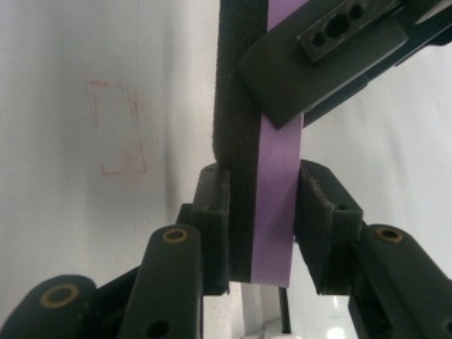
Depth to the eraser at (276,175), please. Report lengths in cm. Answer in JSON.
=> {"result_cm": 9.3}
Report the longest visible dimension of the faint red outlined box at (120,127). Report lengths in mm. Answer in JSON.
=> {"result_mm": 46}
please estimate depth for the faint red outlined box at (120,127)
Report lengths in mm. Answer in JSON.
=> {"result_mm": 148}
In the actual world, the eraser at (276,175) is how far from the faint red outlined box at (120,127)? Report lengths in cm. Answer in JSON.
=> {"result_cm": 9.0}
